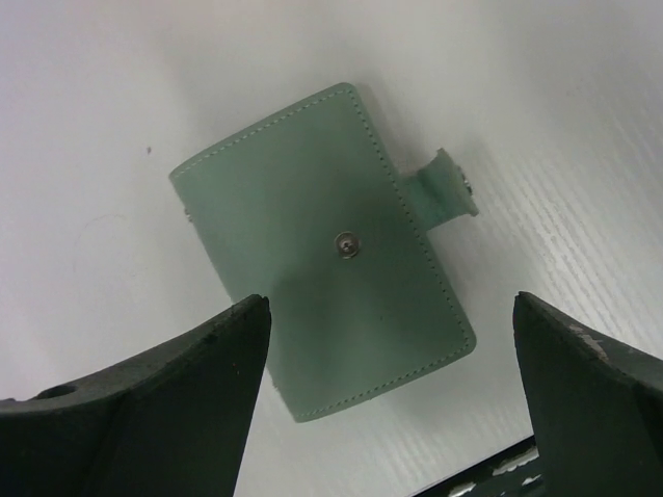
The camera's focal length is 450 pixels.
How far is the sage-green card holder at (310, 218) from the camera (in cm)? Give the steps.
Actual size ≈ 10.3 cm
Opposite edges: (283, 111), (416, 377)
Apparent size = sqrt((416 - 283)^2 + (377 - 111)^2) = 297 px
Distance from the camera = focal length * actual size / apparent size = 450 * 10.3 / 297 = 15.6 cm
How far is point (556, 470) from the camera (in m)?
0.11
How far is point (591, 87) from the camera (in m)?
0.16
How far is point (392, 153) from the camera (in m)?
0.17
